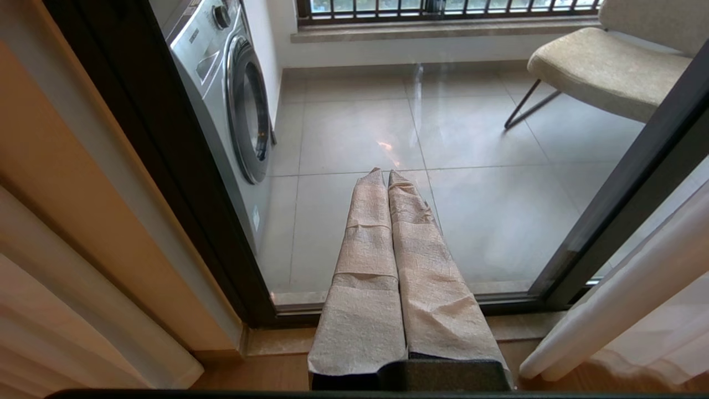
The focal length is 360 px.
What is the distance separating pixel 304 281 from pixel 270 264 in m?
0.15

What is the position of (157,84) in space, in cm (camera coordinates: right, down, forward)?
(-28.7, -18.3, 50.8)

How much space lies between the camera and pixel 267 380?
1070 millimetres

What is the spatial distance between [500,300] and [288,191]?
90.2 centimetres

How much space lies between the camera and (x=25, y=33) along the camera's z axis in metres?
0.41

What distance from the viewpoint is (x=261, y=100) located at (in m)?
1.28

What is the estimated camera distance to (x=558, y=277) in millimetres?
1023

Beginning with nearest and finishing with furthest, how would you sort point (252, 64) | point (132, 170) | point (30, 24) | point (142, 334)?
point (30, 24)
point (132, 170)
point (142, 334)
point (252, 64)

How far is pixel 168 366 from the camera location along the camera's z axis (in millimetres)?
932

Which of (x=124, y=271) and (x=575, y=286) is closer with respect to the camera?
(x=124, y=271)

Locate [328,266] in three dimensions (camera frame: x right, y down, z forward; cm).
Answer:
(-10.6, 19.1, 129.9)

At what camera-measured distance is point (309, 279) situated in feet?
4.21

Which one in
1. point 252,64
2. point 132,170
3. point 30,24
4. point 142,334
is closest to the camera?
point 30,24

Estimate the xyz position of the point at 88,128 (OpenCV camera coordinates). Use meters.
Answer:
(-0.375, -0.119, 0.495)

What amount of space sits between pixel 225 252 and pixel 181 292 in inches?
4.84

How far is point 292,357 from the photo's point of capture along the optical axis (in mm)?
1112

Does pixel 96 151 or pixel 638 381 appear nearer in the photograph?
pixel 96 151

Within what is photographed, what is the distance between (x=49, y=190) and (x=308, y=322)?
79.4 cm

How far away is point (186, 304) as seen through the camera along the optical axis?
0.83m

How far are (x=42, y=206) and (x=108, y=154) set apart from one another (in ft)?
0.50

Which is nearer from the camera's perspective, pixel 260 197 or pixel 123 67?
pixel 123 67

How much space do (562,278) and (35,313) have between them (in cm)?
119.7

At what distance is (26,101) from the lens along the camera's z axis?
430mm
